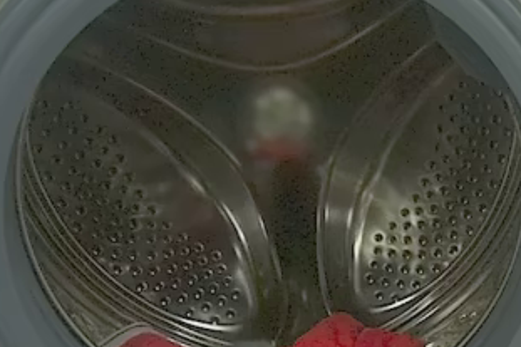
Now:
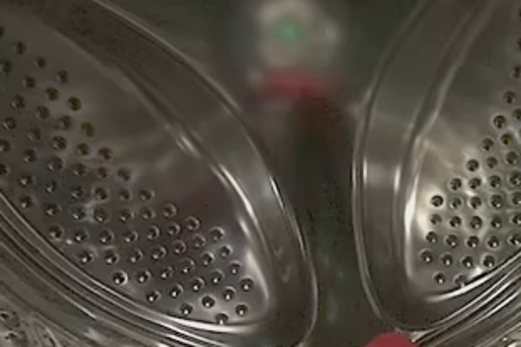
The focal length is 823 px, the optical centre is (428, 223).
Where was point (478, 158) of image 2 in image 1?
[409, 207]
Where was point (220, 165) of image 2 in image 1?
[222, 204]
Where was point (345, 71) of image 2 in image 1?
[315, 142]
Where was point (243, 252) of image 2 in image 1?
[235, 269]
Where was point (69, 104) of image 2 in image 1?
[116, 158]
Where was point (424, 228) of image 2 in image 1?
[368, 257]
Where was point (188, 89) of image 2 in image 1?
[204, 151]
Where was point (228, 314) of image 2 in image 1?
[220, 317]
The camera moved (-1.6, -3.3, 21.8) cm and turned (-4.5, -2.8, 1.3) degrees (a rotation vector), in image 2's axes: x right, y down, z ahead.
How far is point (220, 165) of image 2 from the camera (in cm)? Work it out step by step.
Same point in image 1: (222, 204)
Lens distortion: small
With the camera's turn undone = (222, 204) rotated by (4.5, 2.8, -1.3) degrees = (262, 144)
Shift in x = 262 − 220 = 42 px
Pixels from centre = 262 − 428 = -166 px
Depth = (focal length × move right − pixels from centre × move ahead) / shift = (823 × (-1.6) − (-166) × 21.8) / 42 = (-1316.8 − (-3618.8)) / 42 = 2302 / 42 = 54.8 cm
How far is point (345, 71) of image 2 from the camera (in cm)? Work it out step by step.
Same point in image 1: (315, 142)
Lens distortion: small
With the camera's turn undone = (315, 142) rotated by (4.5, 2.8, -1.3) degrees = (352, 79)
Shift in y = 79 − 71 = 8 px, too small to triangulate
Depth by eye ≈ 52.1 cm
